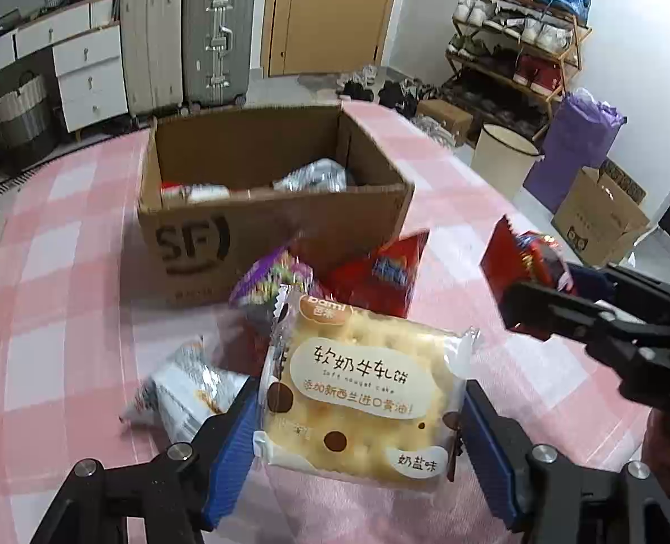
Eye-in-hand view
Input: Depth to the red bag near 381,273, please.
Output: roughly 31.7 centimeters
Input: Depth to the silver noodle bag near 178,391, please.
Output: roughly 20.9 centimeters
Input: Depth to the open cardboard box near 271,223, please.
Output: roughly 29.9 centimeters
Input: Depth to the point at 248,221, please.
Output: roughly 29.1 centimeters
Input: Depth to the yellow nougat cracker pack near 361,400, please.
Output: roughly 10.3 centimeters
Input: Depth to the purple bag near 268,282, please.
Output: roughly 24.2 centimeters
